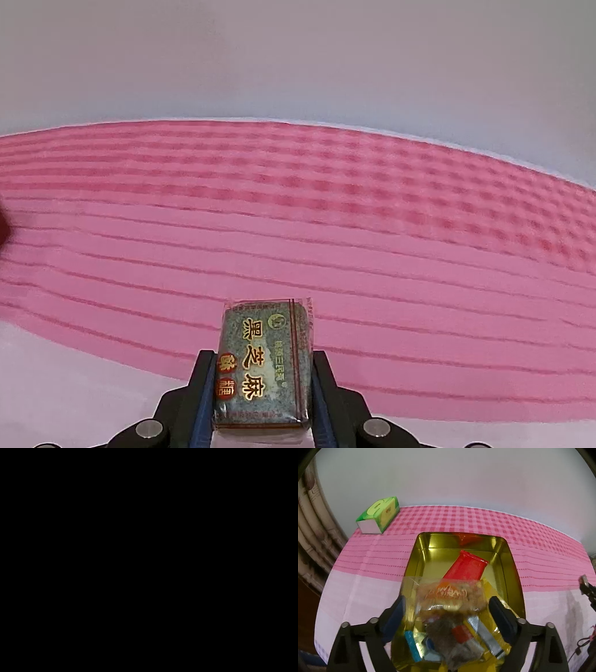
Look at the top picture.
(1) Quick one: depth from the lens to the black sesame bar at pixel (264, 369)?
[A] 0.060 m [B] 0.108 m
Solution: B
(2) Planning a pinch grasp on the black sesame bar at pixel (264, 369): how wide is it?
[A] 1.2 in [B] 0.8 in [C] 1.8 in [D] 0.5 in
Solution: A
